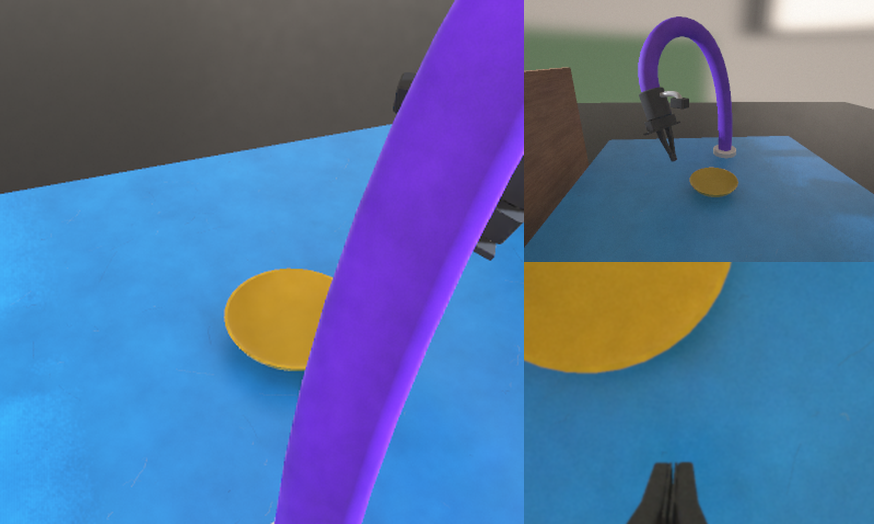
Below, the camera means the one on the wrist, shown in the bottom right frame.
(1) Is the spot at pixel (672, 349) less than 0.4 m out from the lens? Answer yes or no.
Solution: Yes
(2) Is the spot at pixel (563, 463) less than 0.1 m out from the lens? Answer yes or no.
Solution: No
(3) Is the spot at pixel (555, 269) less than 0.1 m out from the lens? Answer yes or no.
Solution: No
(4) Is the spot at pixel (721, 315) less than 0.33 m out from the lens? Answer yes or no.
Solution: Yes
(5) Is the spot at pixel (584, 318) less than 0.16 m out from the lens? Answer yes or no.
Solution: No
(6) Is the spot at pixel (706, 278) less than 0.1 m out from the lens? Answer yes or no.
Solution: No
